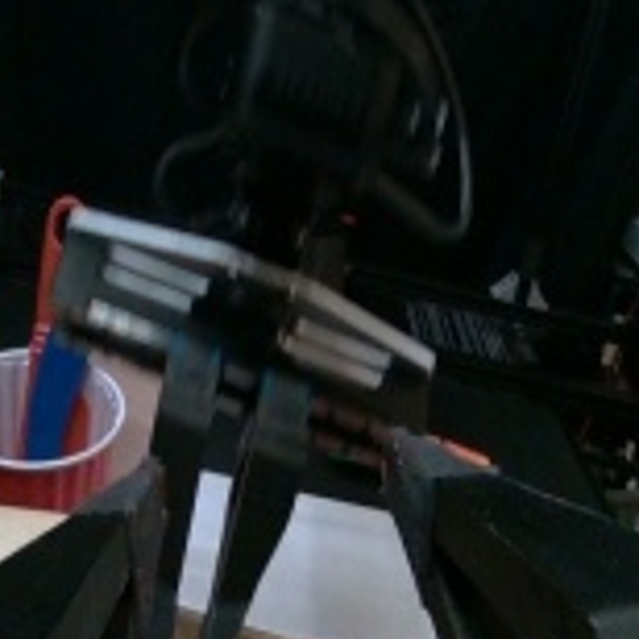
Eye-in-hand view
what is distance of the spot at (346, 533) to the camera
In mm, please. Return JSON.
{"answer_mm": 436}

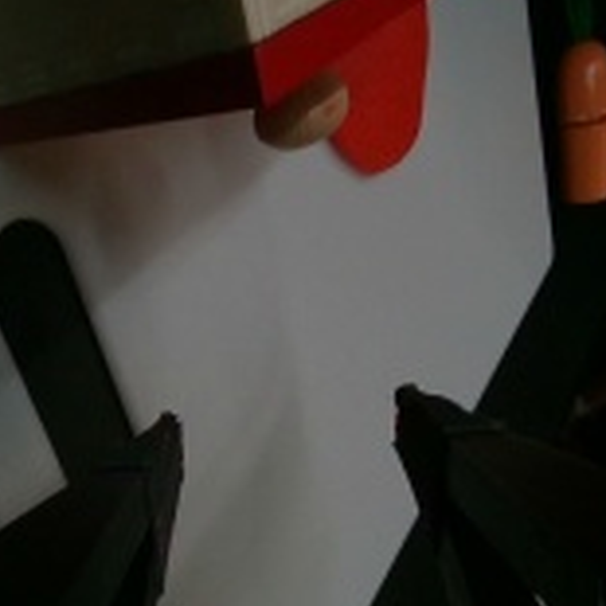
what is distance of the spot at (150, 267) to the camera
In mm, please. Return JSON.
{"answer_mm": 162}

